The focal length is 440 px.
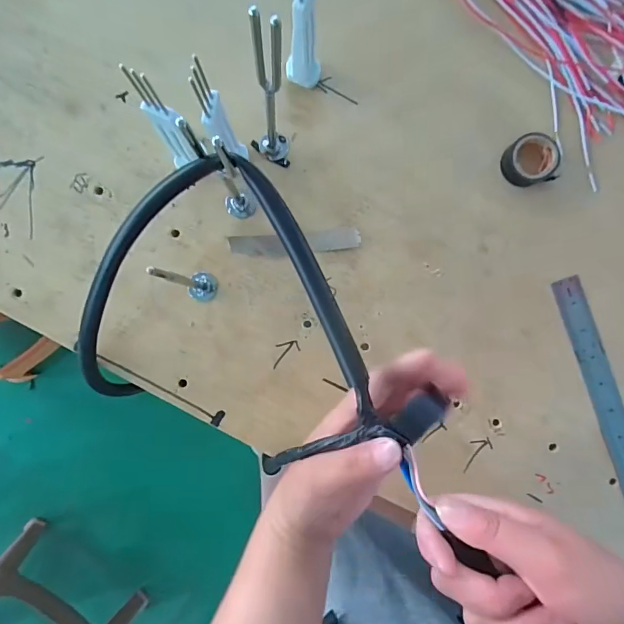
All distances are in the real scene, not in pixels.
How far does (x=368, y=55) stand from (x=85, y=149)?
0.844 ft

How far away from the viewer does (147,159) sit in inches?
14.94

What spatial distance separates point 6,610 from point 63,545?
0.175 meters

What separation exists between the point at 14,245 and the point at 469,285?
39.7cm

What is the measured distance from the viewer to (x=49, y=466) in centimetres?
117.5

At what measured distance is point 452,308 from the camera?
1.263 feet

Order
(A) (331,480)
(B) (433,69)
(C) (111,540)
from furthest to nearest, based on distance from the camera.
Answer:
(C) (111,540), (B) (433,69), (A) (331,480)

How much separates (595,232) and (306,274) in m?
0.293

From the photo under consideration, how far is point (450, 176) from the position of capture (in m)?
0.382

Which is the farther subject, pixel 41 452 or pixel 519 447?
pixel 41 452

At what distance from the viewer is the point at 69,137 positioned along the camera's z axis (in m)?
0.375

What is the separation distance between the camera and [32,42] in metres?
0.376

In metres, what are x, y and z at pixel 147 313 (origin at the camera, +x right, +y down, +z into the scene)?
(-0.143, 0.002, 0.378)

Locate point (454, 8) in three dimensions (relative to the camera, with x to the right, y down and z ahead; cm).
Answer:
(12.0, -25.5, 36.8)

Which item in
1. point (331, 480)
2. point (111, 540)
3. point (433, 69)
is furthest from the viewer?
point (111, 540)

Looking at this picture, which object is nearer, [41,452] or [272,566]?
[272,566]

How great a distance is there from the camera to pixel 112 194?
378 mm

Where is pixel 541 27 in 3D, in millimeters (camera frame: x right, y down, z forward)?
(198, -246, 377)

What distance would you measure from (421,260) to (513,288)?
85 millimetres

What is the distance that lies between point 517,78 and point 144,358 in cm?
40.8

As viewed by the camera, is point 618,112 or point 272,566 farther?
point 618,112

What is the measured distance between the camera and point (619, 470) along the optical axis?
15.24 inches

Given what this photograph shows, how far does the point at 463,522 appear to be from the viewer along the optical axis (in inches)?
8.95
